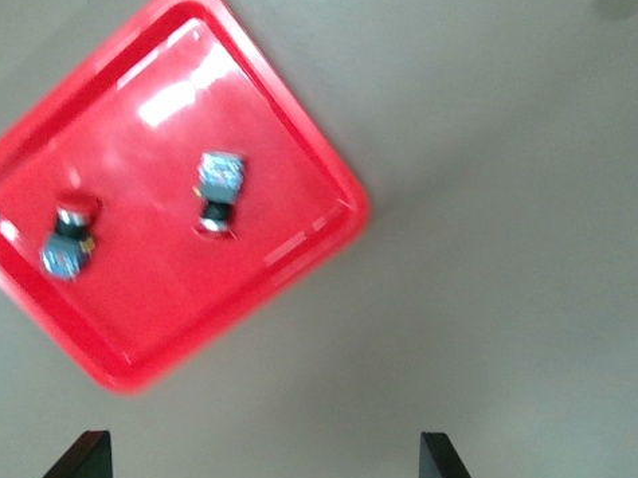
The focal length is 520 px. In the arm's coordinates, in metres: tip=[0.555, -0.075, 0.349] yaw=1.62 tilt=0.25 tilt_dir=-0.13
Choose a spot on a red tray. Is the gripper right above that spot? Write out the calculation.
Red tray: pixel (156, 108)
Spot straight below the gripper: (305, 190)
Gap right in the picture ≈ -0.134 m
Gap up in the picture ≈ 0.078 m
Picture right, in the arm's axes = (cos(yaw), sin(yaw)) = (cos(1.62), sin(1.62)) = (-0.049, 0.999)
Picture up, in the arm's axes = (-sin(yaw), cos(yaw)) = (-0.999, -0.049)
Move = gap right · picture right + gap up · picture up = -0.134 · (-0.049, 0.999) + 0.078 · (-0.999, -0.049) = (-0.071, -0.138) m
New position = tip + move = (0.555, -0.075) + (-0.071, -0.138) = (0.484, -0.213) m
Distance to move = √((-0.071)² + (-0.138)²) = 0.155 m
Lined up (within 0.02 m)? 0.155 ≥ 0.02, so no
